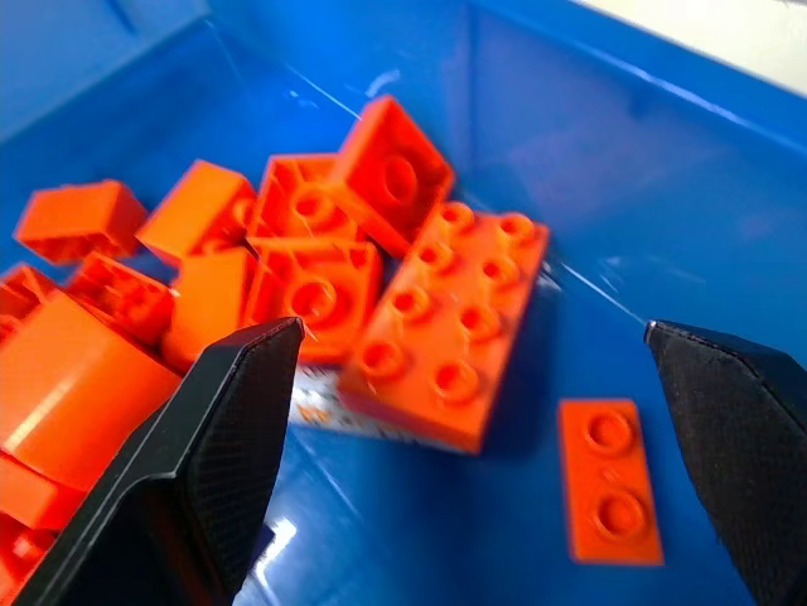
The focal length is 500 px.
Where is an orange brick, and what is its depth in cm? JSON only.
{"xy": [424, 371], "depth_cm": 10.5}
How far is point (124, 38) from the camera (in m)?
0.207
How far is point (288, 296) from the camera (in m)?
0.126
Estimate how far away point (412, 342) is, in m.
0.109
